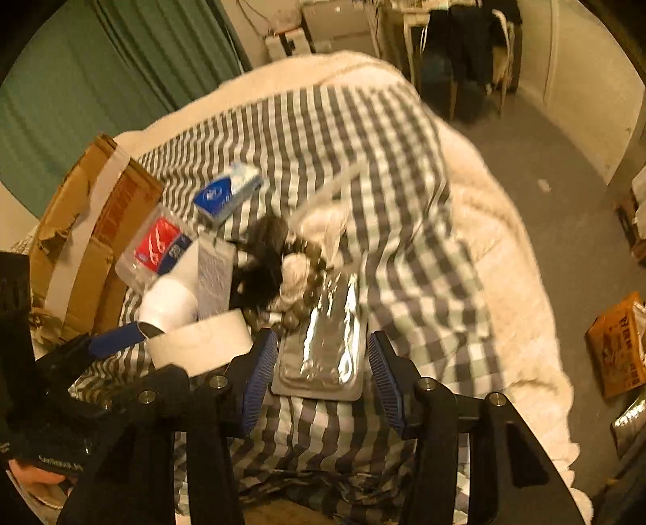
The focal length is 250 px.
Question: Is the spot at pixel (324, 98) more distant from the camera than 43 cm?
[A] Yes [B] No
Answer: [B]

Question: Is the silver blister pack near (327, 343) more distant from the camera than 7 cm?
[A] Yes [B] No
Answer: [A]

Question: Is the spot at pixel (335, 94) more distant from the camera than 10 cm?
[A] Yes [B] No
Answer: [A]

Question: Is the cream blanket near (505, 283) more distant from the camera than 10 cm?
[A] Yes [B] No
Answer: [A]

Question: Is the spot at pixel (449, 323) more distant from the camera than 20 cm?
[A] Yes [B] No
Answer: [B]

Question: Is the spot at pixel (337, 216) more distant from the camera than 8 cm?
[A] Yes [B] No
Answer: [A]

